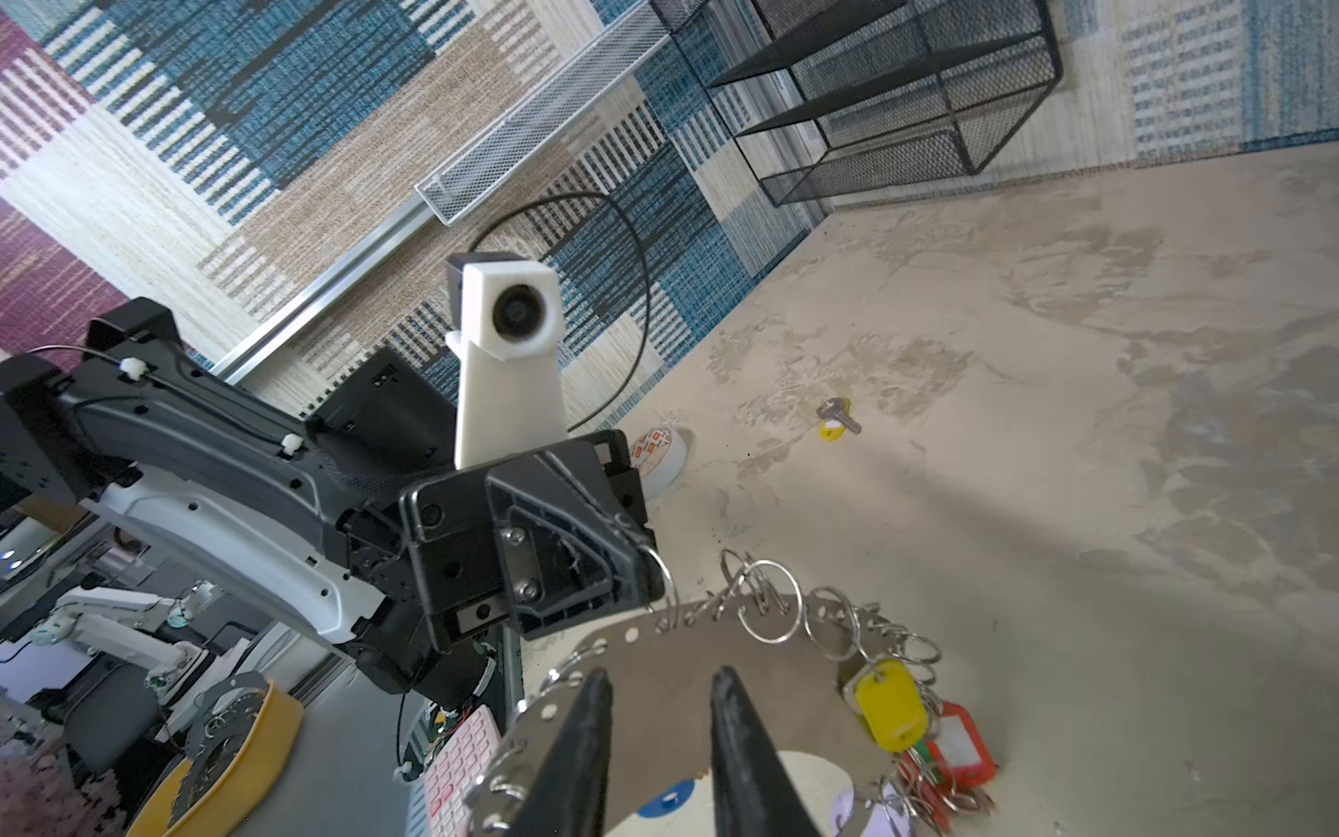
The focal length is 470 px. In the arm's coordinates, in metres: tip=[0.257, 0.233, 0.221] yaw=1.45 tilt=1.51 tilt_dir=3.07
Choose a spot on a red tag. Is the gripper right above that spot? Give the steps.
Red tag: at (956, 747)
Spot straight below the gripper: below the image
Gap right in the image ~ 0.029 m
Gap up in the image ~ 0.053 m
Image right, in the arm's axes = (cos(yaw), sin(yaw)) = (cos(1.45), sin(1.45)) = (0.121, 0.993)
Image up, in the arm's axes = (-sin(yaw), cos(yaw)) = (-0.993, 0.121)
Move = gap right * image right + gap up * image up = 0.029 * (0.121, 0.993) + 0.053 * (-0.993, 0.121) = (-0.049, 0.035) m
New position = tip + move = (0.257, 0.233) + (-0.049, 0.035) = (0.208, 0.268) m
Distance to move = sqrt((-0.049)**2 + 0.035**2) = 0.060 m
Lined up (within 0.02 m)? 0.060 >= 0.02, so no
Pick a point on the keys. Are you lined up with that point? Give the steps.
Keys: at (840, 414)
Spot straight below the gripper: below the image
Gap right in the image ~ 0.059 m
Gap up in the image ~ 0.311 m
Image right, in the arm's axes = (cos(yaw), sin(yaw)) = (cos(1.45), sin(1.45)) = (0.121, 0.993)
Image up, in the arm's axes = (-sin(yaw), cos(yaw)) = (-0.993, 0.121)
Move = gap right * image right + gap up * image up = 0.059 * (0.121, 0.993) + 0.311 * (-0.993, 0.121) = (-0.302, 0.096) m
New position = tip + move = (0.257, 0.233) + (-0.302, 0.096) = (-0.045, 0.329) m
Distance to move = sqrt((-0.302)**2 + 0.096**2) = 0.317 m
Lined up (within 0.02 m)? 0.317 >= 0.02, so no
